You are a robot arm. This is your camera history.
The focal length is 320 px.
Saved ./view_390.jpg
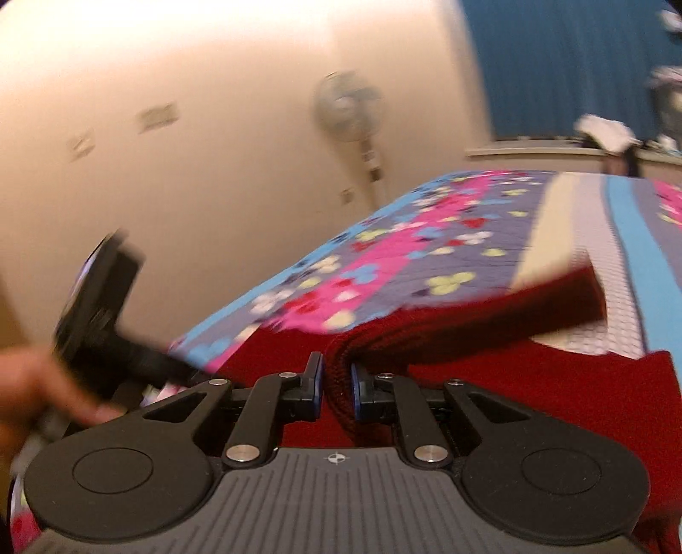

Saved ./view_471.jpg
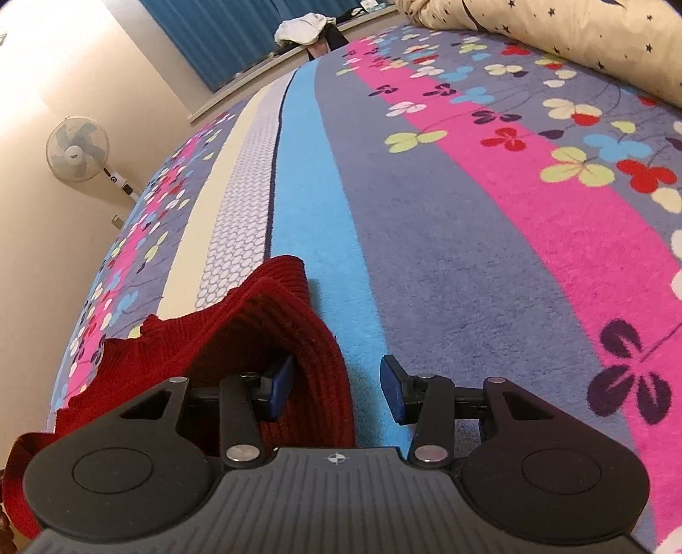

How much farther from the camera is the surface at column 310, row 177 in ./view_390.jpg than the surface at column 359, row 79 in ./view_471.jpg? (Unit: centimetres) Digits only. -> 112.0
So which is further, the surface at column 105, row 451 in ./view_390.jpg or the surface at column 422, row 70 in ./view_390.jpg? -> surface at column 422, row 70 in ./view_390.jpg
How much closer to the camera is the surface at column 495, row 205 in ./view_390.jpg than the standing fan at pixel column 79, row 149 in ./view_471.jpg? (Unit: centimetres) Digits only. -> 49.0
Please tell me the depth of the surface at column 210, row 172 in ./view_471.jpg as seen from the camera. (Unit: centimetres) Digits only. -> 68.1
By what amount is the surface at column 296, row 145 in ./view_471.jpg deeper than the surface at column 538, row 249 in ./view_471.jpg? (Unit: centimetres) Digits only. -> 32.3
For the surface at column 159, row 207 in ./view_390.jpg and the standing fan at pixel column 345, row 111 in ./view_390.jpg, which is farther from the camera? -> standing fan at pixel column 345, row 111 in ./view_390.jpg
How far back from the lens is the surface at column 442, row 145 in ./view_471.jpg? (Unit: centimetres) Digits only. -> 32.4
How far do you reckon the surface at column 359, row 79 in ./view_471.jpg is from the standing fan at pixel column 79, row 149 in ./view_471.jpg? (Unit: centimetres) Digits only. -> 167.7
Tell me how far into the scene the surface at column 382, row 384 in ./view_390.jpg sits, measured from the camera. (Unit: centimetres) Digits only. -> 9.6
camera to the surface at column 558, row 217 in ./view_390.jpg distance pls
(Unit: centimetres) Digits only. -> 60.4
